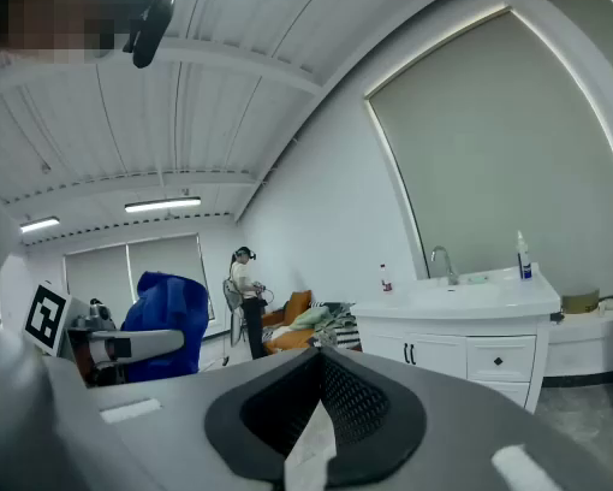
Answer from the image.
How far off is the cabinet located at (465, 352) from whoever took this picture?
around 53.4 cm
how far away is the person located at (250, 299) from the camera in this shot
around 223.6 cm
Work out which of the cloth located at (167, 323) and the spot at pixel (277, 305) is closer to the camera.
the cloth located at (167, 323)
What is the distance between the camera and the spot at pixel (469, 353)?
around 52.0 cm
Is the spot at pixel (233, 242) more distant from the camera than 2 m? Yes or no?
yes
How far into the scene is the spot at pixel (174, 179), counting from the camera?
around 236.3 cm
